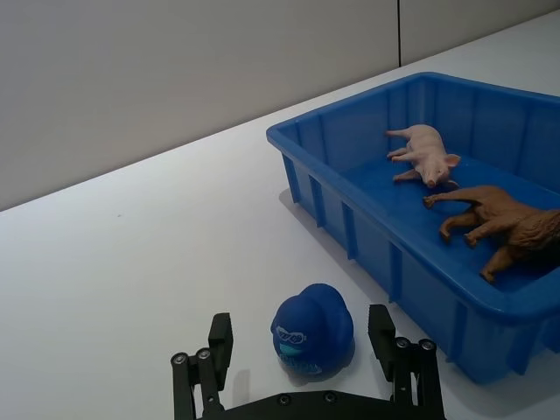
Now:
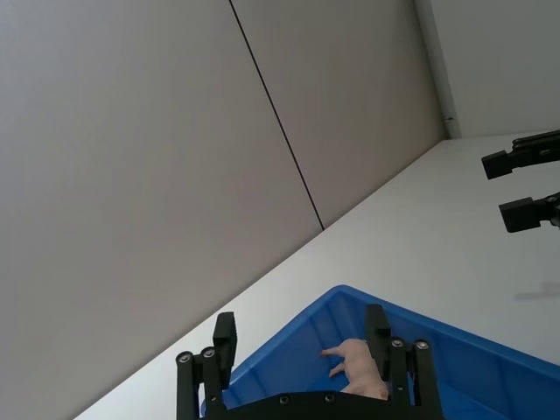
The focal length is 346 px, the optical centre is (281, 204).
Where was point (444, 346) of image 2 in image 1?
[536, 119]
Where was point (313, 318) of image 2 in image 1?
[390, 92]
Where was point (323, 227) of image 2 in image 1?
[401, 65]
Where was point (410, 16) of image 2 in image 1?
out of view
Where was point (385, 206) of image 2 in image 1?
[477, 56]
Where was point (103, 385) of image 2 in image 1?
[162, 141]
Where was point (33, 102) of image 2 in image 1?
out of view
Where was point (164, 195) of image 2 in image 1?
out of view
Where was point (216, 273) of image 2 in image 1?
[283, 72]
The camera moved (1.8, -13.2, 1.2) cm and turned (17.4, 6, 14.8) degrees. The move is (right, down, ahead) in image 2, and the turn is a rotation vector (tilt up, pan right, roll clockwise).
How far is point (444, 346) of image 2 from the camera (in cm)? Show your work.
In image 1: (536, 119)
Lens distortion: small
Without the rotation = (536, 119) rotated by (-17.4, -6, -14.8) degrees = (460, 176)
Parallax in y = 176 - 346 = -170 px
Pixels from centre = 176 - 204 = -28 px
Depth = (focal length × move down - pixels from centre × move ahead) / parallax = (346 × (-13.2) - (-28) × 1.2) / (-170) = (-4567.2 - (-33.6)) / (-170) = -4533.6 / (-170) = 26.7 cm
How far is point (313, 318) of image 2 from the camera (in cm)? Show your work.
In image 1: (390, 92)
Lens distortion: small
Without the rotation = (390, 92) rotated by (-17.4, -6, -14.8) degrees = (330, 184)
Parallax in y = 184 - 318 = -134 px
Pixels from centre = 184 - 204 = -20 px
Depth = (focal length × move down - pixels from centre × move ahead) / parallax = (346 × (-13.2) - (-20) × 1.2) / (-134) = (-4567.2 - (-24)) / (-134) = -4543.2 / (-134) = 33.9 cm
